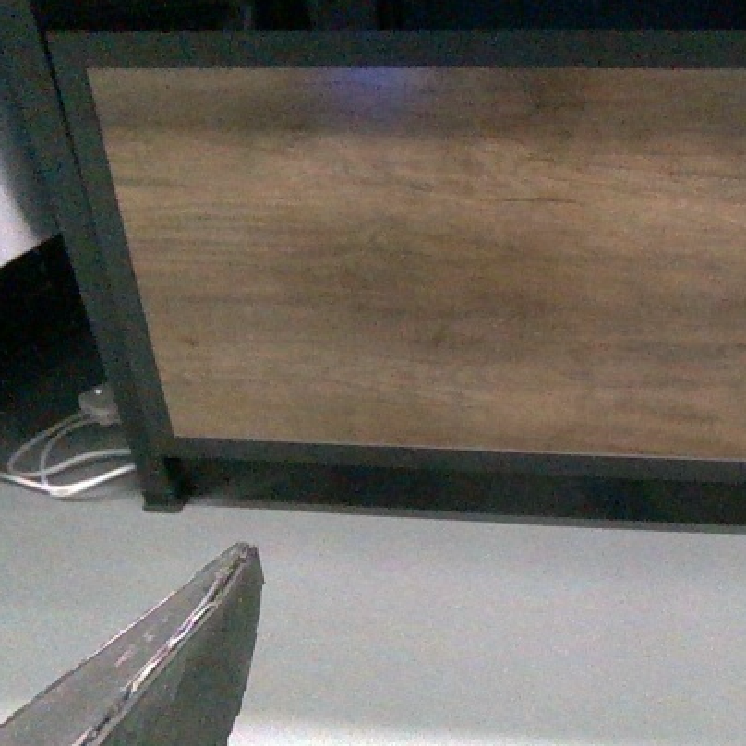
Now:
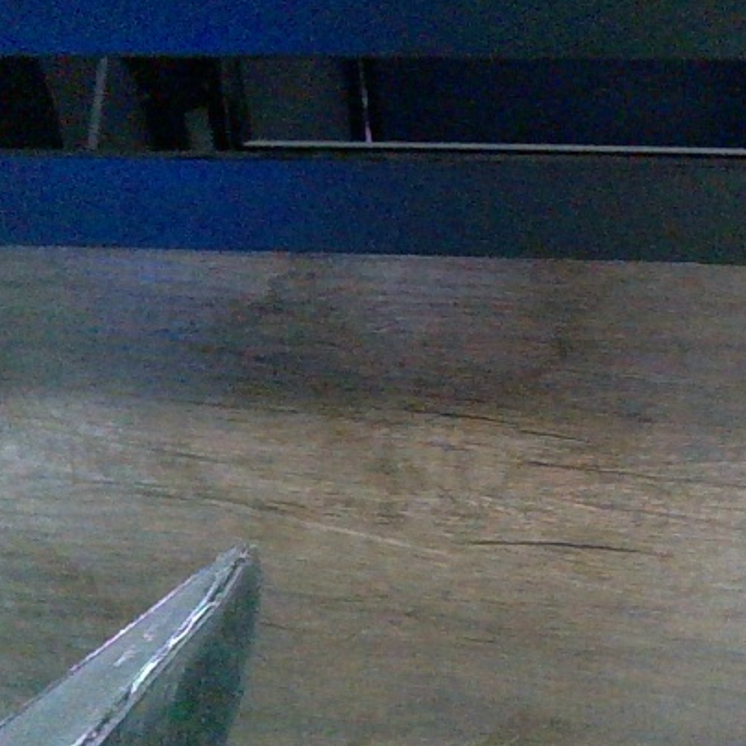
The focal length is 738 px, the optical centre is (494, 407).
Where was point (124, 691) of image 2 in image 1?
on the gripper
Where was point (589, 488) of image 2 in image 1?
moved
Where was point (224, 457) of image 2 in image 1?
moved
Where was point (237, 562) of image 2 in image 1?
on the gripper
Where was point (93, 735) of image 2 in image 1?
on the gripper
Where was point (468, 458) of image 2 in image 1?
moved
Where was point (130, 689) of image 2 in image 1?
on the gripper
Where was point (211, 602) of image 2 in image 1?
on the gripper
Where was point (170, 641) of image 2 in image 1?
on the gripper
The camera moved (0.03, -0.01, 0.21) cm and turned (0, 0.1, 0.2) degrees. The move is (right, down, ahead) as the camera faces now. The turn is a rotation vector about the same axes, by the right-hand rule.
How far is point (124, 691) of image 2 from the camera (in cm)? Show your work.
Same point in image 1: it moves with the camera, so can't triangulate
Depth by eye ≈ 7.1 cm
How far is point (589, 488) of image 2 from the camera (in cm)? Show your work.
Same point in image 1: it moved, so can't triangulate
Depth by eye ≈ 24.8 cm
